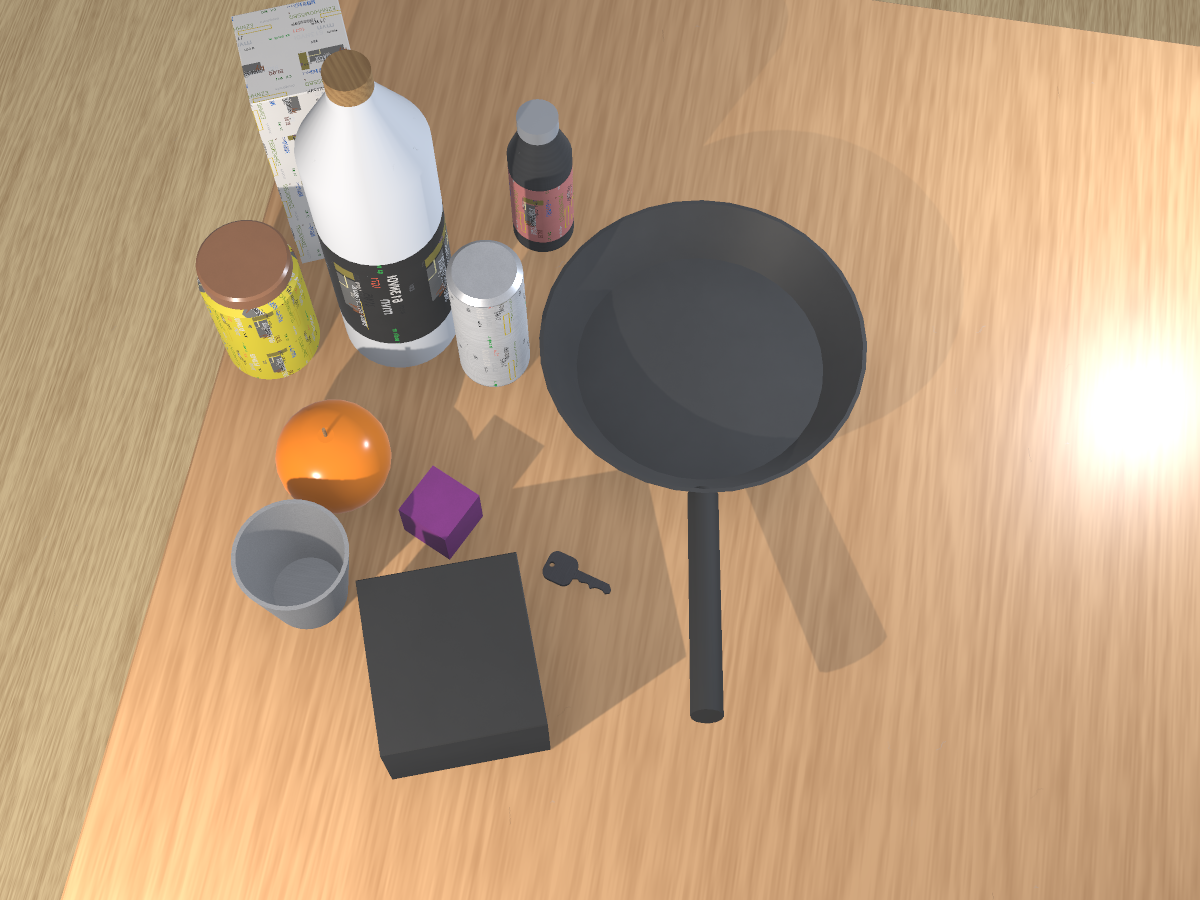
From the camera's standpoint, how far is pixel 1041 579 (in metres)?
1.189

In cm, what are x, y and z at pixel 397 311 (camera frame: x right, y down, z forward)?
(-14.3, -9.8, 117.4)

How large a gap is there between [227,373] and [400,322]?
0.156 metres

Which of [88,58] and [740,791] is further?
[88,58]

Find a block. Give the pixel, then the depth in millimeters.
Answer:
(441, 512), 1165 millimeters

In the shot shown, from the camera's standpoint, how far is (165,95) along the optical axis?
2.086 m

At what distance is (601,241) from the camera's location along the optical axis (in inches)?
49.31

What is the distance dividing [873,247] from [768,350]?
126mm

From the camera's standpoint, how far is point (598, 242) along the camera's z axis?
1251mm

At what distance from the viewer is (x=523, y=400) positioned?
48.99 inches

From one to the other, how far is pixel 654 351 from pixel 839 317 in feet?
0.462

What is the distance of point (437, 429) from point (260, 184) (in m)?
0.907

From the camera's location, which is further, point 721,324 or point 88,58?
point 88,58

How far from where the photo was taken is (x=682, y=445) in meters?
1.226

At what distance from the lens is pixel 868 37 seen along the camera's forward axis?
1.376m

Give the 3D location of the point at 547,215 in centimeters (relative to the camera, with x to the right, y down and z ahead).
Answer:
(-3.9, -17.6, 124.6)

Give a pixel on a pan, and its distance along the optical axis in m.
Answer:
(703, 370), 1.250 m

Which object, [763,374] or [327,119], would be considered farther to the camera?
[763,374]

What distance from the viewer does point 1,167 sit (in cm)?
204.4
